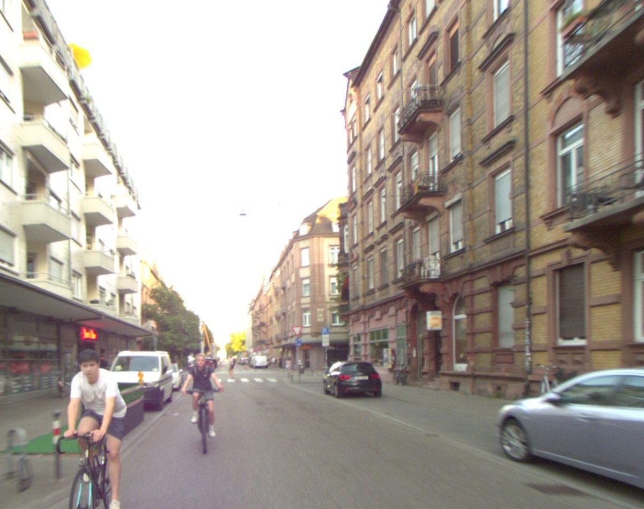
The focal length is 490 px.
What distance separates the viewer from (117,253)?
30.8 metres

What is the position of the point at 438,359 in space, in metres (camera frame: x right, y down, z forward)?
(4.76, 4.60, 22.70)

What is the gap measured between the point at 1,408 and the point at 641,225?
16.9 m

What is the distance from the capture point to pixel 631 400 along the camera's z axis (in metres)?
6.24

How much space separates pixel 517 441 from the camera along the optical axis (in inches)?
304

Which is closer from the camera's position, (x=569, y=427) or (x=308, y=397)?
(x=569, y=427)

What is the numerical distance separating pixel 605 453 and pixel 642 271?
26.7 ft

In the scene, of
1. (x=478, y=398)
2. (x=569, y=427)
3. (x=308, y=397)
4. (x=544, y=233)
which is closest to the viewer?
(x=569, y=427)

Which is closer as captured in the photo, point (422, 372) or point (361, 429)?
point (361, 429)

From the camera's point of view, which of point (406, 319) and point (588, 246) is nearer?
point (588, 246)

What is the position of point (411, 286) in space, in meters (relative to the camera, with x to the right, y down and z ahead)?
(3.49, 1.48, 22.72)

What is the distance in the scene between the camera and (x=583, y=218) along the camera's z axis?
1352 centimetres

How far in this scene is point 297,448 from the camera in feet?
29.2

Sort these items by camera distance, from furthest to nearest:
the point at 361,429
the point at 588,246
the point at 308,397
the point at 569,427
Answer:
the point at 308,397 > the point at 588,246 > the point at 361,429 > the point at 569,427

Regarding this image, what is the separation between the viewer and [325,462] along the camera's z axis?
774 cm

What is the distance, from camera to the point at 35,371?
637 inches

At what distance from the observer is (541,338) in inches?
627

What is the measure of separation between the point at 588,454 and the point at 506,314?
12249 millimetres

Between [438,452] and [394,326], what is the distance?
1820 cm

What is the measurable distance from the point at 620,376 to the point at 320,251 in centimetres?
4659

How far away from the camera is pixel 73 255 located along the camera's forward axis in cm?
2105

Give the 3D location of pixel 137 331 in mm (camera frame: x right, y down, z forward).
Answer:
(-12573, 4949, 31428)

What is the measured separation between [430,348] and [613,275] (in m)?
10.1
